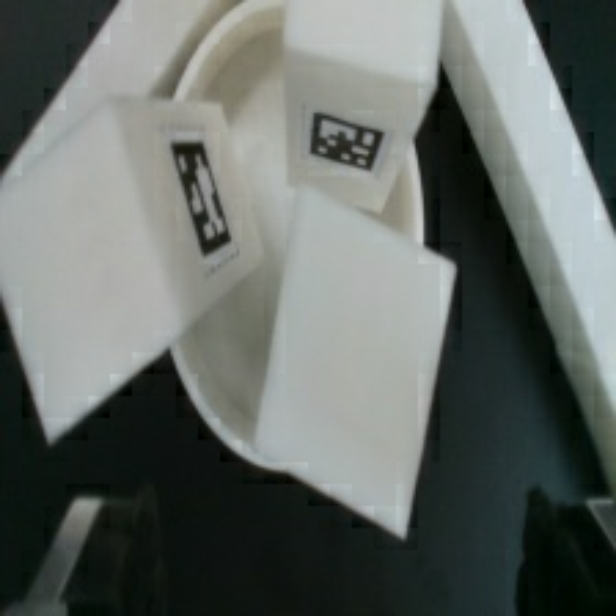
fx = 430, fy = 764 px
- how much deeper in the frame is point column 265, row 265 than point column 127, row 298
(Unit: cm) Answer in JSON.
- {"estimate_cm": 8.4}
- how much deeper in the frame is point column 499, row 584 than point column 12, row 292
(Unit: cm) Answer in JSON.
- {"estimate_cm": 10.2}
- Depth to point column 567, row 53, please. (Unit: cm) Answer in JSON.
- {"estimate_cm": 19.2}
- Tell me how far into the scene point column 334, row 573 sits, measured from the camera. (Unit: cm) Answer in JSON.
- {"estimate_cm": 20.3}
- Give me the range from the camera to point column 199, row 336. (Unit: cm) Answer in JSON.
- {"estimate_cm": 18.5}
